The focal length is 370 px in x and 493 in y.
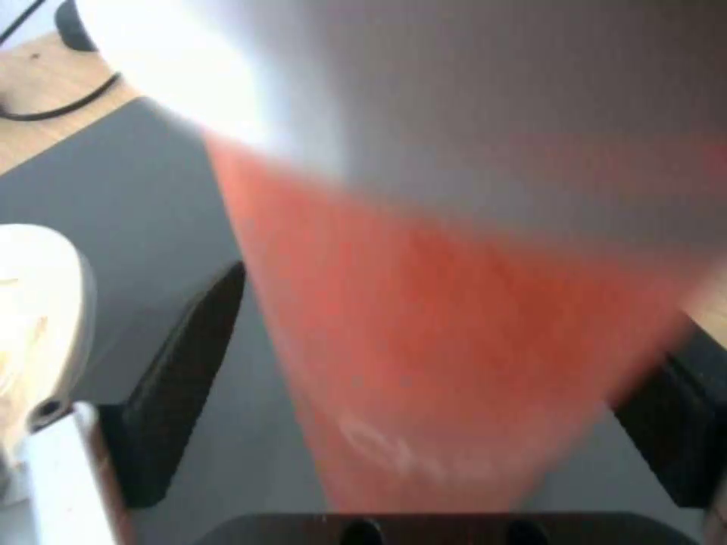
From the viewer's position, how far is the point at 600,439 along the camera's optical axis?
0.598ft

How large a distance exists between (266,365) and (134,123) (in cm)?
30.7

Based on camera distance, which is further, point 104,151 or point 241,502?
point 104,151

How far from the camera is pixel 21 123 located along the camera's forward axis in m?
0.40

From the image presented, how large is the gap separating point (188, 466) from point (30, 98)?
0.46m

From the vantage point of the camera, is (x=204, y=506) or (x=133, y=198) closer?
(x=204, y=506)

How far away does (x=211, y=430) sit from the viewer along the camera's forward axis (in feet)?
0.63

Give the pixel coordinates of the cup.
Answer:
[454, 341]

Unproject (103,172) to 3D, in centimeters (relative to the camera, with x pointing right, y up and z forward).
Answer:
(-24.3, 6.8, 34.2)

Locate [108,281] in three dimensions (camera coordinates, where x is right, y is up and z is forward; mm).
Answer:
(-180, -7, 259)

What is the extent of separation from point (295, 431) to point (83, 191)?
0.914 feet

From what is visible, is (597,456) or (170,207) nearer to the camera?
(597,456)

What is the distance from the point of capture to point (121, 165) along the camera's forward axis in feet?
1.14

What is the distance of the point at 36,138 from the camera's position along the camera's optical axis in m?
0.38

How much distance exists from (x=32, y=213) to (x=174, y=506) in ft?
0.87

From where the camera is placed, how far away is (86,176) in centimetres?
33.8

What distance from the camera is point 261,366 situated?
0.21 meters

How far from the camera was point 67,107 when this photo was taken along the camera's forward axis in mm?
414
